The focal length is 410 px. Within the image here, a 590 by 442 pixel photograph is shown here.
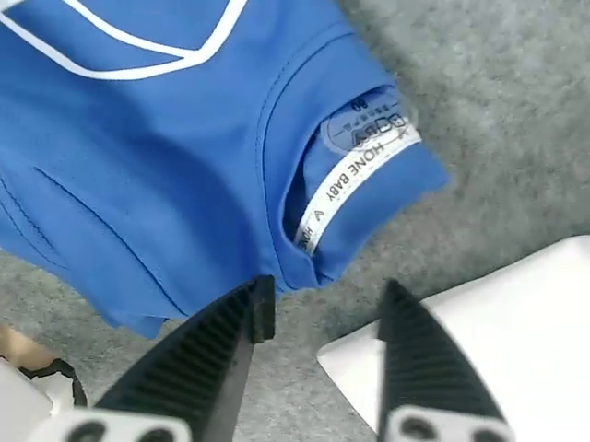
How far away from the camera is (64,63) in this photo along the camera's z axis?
0.548 ft

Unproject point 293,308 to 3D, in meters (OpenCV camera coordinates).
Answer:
(-0.005, 0.046, 0.220)

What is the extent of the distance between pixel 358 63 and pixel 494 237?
0.109 meters

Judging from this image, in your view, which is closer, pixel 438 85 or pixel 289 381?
pixel 438 85

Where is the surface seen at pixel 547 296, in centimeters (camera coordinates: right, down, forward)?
(11.5, 3.6, 19.8)

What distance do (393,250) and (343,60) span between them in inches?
3.73

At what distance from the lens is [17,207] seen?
172mm

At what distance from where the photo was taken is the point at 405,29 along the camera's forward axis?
0.537ft

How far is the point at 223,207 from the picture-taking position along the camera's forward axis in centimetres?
18.2

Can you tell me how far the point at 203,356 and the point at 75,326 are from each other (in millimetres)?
168

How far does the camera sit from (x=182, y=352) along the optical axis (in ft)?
0.314

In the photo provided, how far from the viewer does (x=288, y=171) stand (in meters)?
0.164

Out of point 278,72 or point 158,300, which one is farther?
point 158,300

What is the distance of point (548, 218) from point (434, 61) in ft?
0.306

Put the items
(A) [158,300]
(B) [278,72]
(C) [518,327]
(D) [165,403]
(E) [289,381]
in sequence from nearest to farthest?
(D) [165,403] < (B) [278,72] < (A) [158,300] < (C) [518,327] < (E) [289,381]

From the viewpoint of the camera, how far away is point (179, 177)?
0.574 feet

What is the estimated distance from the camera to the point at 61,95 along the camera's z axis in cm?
16.5

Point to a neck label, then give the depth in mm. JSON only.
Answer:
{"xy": [355, 180], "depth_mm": 153}
